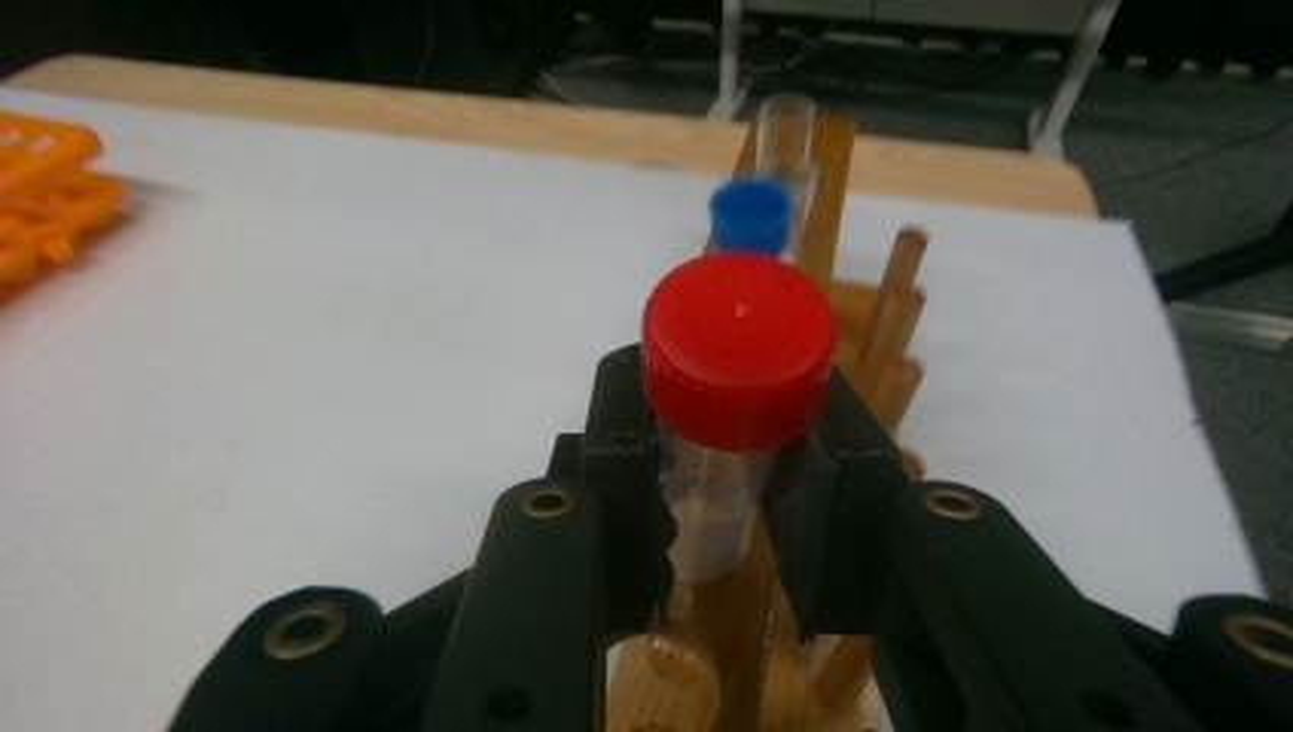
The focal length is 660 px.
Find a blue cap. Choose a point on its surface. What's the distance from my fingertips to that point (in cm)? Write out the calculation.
Where the fingertips would meet: at (697, 415), depth ≈ 11.2 cm
Blue cap: at (751, 199), depth ≈ 13.3 cm
Ahead = object depth - fingertip depth = 13.3 - 11.2 = 2.1 cm
Right of the fingertips ≈ 1.3 cm
Down from the fingertips ≈ -4.2 cm
Total distance = √(ahead² + right² + down²) = √(2.1² + 1.3² + (-4.2)²) = 4.9 cm
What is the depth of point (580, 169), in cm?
37.2
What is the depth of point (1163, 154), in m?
1.501
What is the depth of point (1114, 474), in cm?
22.5
